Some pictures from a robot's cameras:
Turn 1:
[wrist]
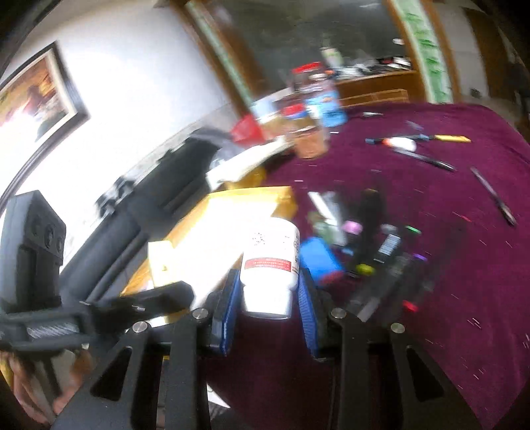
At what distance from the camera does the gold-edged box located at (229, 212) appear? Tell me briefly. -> Around 437 mm.
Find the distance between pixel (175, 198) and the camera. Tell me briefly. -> Looks like 1233 mm.
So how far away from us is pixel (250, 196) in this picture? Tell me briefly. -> Estimated at 393 mm.
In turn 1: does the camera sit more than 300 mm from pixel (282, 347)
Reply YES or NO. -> NO.
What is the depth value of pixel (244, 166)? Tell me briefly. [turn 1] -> It's roughly 487 mm from the lens.
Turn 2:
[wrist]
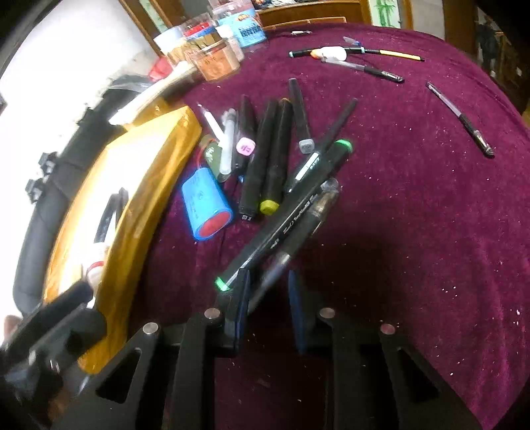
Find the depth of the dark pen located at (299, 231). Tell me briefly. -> Its depth is about 130 mm.
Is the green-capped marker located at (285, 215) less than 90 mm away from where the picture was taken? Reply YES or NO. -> NO.
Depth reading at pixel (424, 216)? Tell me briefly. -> Maybe 115 mm.
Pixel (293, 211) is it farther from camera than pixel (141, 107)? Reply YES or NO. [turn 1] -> NO.
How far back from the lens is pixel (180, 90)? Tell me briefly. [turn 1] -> 1394 mm from the camera.
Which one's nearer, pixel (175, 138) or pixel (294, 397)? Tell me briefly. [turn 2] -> Should be pixel (294, 397).
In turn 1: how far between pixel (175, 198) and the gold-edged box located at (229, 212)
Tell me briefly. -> About 955 mm apart.
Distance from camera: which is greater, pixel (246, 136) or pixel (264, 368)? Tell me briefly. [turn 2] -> I think pixel (246, 136).
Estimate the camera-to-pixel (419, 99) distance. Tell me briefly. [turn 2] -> Depth: 161 mm.
